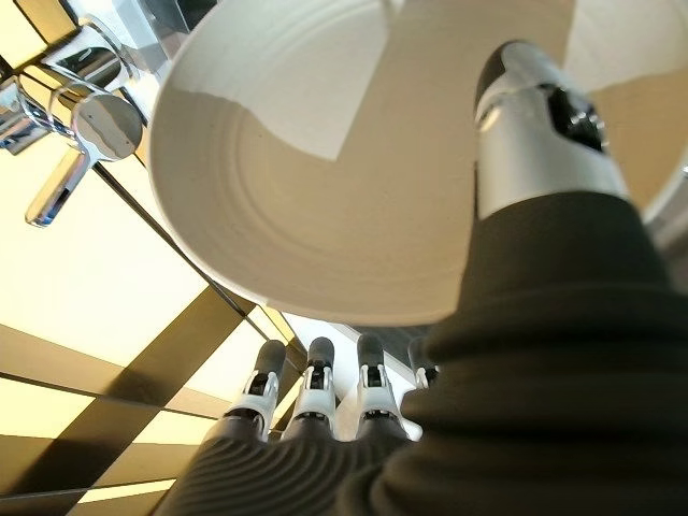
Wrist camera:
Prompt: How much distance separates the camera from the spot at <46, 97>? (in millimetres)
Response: 245

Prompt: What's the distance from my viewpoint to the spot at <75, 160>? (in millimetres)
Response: 232

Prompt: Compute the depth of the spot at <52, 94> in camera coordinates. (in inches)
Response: 9.6

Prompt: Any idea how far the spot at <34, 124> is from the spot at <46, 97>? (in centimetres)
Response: 2.7

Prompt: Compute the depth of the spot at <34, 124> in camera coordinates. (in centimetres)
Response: 25.7

